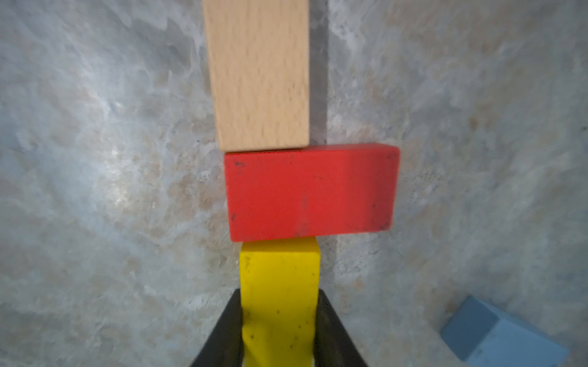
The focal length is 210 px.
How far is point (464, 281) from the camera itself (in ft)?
0.372

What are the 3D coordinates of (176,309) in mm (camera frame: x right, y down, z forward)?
(-49, 55, 97)

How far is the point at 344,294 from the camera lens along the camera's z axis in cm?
10.6

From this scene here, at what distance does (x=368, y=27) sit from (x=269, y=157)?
5.7cm

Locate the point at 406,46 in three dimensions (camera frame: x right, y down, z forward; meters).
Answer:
(0.047, -0.048, 0.077)

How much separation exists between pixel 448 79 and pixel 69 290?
17.8 cm

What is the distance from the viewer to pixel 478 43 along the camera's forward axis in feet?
0.263

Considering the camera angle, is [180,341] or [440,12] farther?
[180,341]

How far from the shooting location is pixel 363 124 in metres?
0.083

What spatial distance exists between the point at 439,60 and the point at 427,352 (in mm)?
151

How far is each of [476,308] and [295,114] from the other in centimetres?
13.6

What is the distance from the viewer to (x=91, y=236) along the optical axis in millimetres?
83

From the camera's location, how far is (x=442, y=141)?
0.294ft

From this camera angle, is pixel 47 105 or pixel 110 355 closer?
pixel 47 105

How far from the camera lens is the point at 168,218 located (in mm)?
84

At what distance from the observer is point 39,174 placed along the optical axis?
74 millimetres

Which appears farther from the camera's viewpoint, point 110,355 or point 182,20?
point 110,355

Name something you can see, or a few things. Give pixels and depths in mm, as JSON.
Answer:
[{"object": "bare wood block", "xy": [257, 73], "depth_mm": 62}, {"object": "yellow block", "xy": [280, 285], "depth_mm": 78}]
